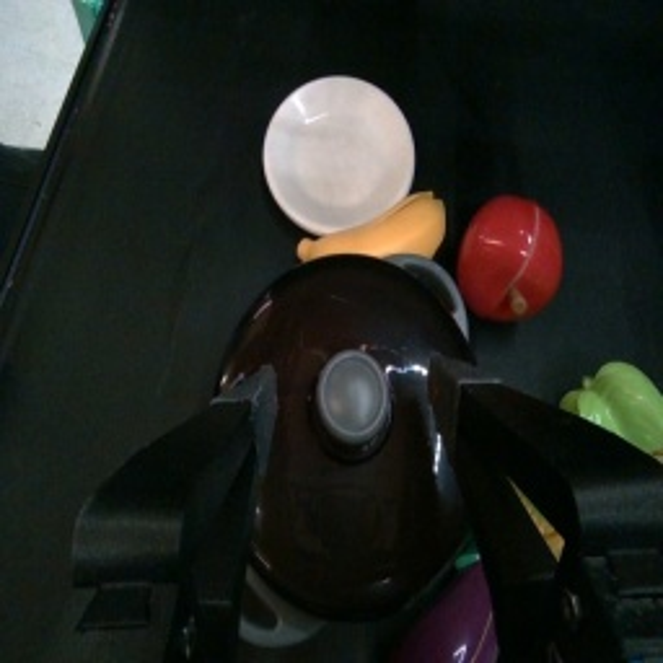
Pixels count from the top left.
is the red pepper seen at (511,255) over 8.9 centimetres wide
Answer: No.
Depth check: which is nearer the camera, the dark pot lid seen at (350,436) or the banana seen at (376,239)? Tell me briefly.
Answer: The dark pot lid, I think.
Find the distance between the banana seen at (376,239) and the white plate seen at (345,151). Answer in a sentence.
Answer: It comes to 7.3 centimetres.
